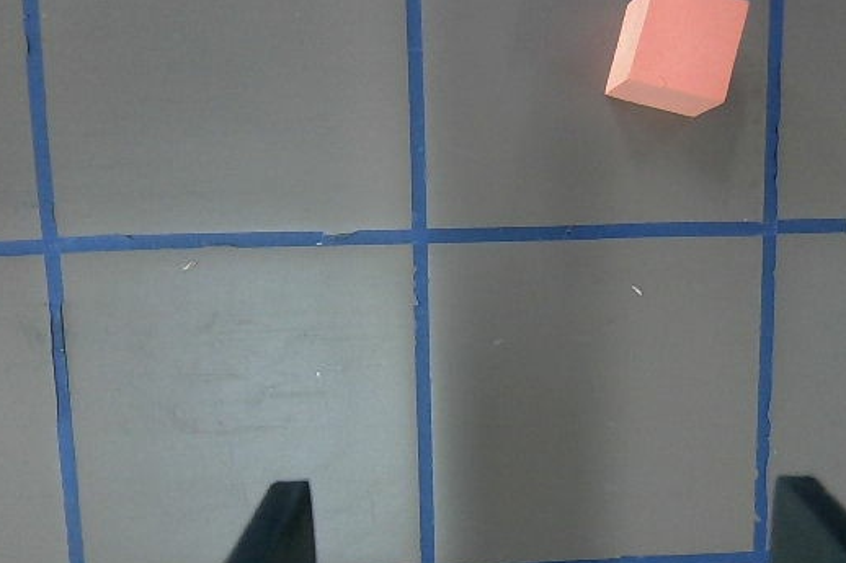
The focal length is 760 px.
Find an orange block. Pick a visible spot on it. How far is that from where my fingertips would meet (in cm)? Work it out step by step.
Where the fingertips would meet: pixel (542, 492), depth ≈ 15.9 cm
Orange block: pixel (681, 31), depth ≈ 44.4 cm
Forward = object depth - fingertip depth = 44.4 - 15.9 = 28.5 cm
Right of the fingertips ≈ 10.2 cm
Down from the fingertips ≈ -19.9 cm
Total distance = sqrt(forward^2 + right^2 + down^2) = sqrt(28.5^2 + 10.2^2 + (-19.9)^2) = 36.2 cm
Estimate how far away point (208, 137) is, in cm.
49.5
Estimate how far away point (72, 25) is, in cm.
48.2
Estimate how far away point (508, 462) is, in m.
0.534
